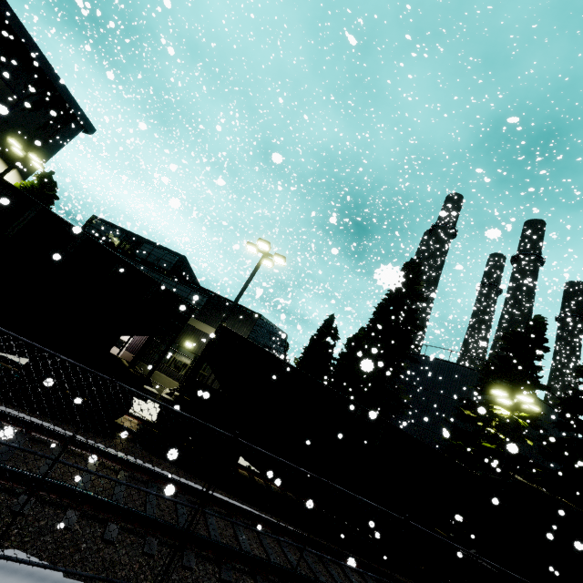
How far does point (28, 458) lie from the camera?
5.26 meters

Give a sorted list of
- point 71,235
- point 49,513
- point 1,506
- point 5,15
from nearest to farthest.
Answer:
point 1,506
point 49,513
point 71,235
point 5,15

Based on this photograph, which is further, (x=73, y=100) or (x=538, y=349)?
(x=73, y=100)

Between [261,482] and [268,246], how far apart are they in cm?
1089

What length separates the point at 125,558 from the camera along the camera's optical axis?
13.9ft

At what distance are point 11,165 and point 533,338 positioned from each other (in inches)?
1491

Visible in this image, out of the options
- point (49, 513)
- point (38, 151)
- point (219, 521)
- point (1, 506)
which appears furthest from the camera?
point (38, 151)

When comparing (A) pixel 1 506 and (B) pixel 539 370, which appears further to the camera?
(B) pixel 539 370

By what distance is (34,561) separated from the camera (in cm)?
336

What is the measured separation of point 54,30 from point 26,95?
8.61 meters

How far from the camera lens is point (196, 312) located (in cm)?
2027

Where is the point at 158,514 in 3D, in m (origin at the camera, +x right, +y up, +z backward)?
(-2.63, -4.39, -5.75)

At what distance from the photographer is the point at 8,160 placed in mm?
21516

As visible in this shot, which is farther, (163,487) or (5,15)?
(5,15)

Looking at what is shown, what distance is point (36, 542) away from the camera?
12.3ft

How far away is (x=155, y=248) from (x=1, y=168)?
11.4 meters

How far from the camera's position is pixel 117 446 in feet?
26.5

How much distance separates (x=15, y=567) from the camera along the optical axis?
3328mm

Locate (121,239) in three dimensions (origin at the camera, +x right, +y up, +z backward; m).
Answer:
(-15.56, 4.80, -26.70)

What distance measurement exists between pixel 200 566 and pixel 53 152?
98.7 feet

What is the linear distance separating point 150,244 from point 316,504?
23673 millimetres

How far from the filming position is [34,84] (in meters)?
21.0

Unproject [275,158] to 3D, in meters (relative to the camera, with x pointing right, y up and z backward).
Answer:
(-0.16, 1.32, -2.88)
